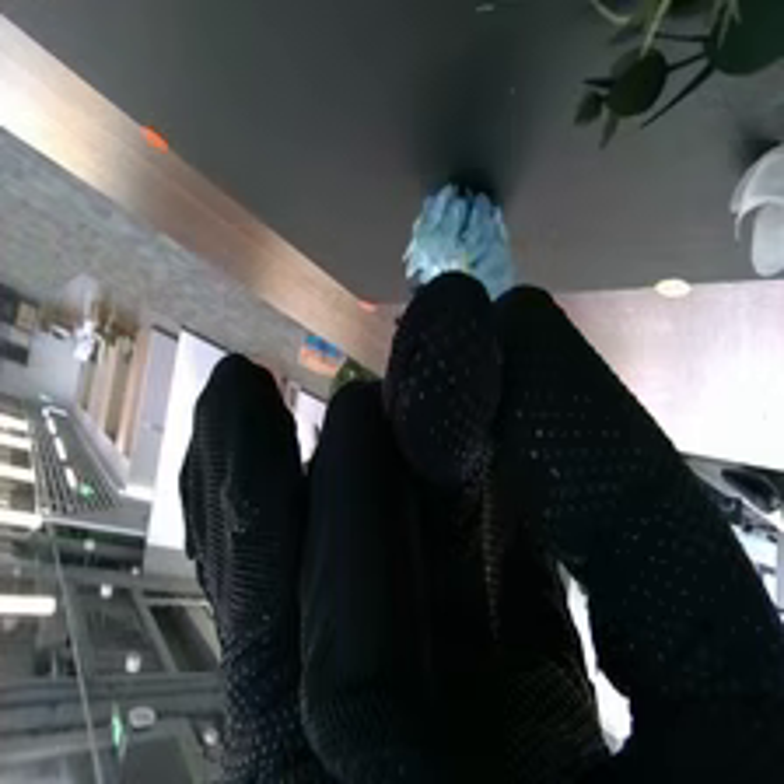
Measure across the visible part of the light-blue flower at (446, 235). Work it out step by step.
Physical size ~ 4.1 cm
Opposite edges: (410, 231), (507, 244)
Size in pixels = sqrt((507 - 410)**2 + (244 - 231)**2) = 98 px
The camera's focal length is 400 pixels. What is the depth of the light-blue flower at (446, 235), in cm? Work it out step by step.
Distance from the camera = focal length * physical size / size in pixels = 400 * 4.1 / 98 = 16.7 cm
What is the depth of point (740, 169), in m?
0.121
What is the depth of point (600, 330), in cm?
23.2
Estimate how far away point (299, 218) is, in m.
0.234
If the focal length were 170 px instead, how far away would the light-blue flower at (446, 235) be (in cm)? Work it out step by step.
Distance from the camera = focal length * physical size / size in pixels = 170 * 4.1 / 98 = 7.1 cm
